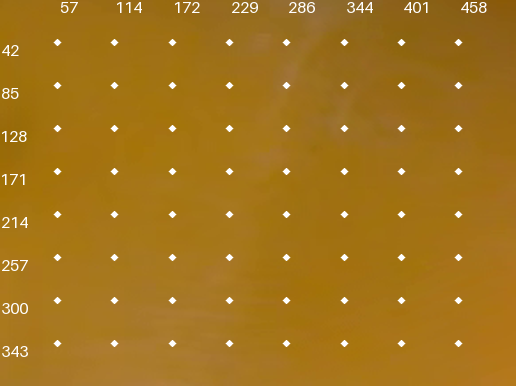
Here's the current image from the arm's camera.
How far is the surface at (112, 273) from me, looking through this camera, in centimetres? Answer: 11.9 cm.
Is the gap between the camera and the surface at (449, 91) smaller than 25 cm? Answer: Yep.
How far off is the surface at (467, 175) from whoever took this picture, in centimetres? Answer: 12.4 cm.
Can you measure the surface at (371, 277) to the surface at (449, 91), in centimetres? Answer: 3.4 cm.
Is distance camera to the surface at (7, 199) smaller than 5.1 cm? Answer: Nope.
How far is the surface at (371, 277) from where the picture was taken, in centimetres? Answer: 12.3 cm.
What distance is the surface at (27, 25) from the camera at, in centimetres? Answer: 11.7 cm.
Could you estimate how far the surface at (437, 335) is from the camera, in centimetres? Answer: 12.4 cm.
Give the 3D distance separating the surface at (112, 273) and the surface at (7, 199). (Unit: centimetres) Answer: 2.2 cm.
